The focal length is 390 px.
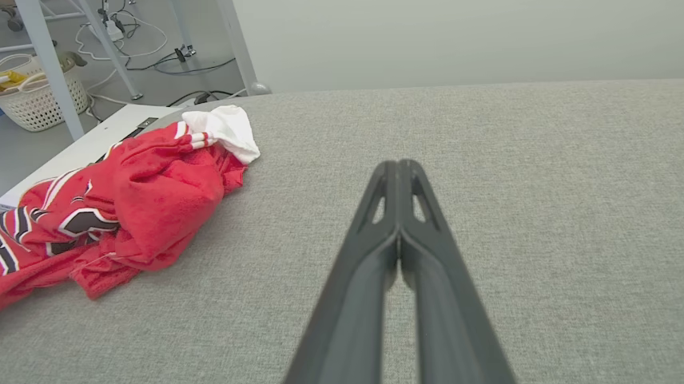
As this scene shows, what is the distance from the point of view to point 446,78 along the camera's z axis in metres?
0.67

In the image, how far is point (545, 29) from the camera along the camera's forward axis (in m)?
0.57

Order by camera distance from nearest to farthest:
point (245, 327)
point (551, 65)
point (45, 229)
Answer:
point (245, 327), point (45, 229), point (551, 65)

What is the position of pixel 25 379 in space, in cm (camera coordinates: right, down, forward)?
(-19.2, 11.4, 26.0)

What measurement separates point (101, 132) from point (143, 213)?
2.422 ft

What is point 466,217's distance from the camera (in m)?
0.28

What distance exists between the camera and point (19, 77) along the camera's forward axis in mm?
1161

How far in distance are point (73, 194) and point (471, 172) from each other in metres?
0.34

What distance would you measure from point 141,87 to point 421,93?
1.30 m

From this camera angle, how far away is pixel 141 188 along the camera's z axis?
0.25 m

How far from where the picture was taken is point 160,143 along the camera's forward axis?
0.966 feet

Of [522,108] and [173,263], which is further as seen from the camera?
[522,108]

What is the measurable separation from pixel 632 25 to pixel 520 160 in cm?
44.8

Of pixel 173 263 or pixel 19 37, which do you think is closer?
pixel 173 263

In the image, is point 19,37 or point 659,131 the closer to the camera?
point 659,131

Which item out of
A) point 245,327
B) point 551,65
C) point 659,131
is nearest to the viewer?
point 245,327

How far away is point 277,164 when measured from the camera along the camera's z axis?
360mm

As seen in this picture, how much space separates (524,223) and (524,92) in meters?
0.21

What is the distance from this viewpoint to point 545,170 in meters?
0.30

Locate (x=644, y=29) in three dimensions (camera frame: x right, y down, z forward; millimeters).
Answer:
(478, -254, 537)

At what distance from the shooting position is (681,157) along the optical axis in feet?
0.93

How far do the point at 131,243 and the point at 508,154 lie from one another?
0.29 metres

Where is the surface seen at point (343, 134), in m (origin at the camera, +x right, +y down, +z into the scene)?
(0.001, -0.057, 0.380)
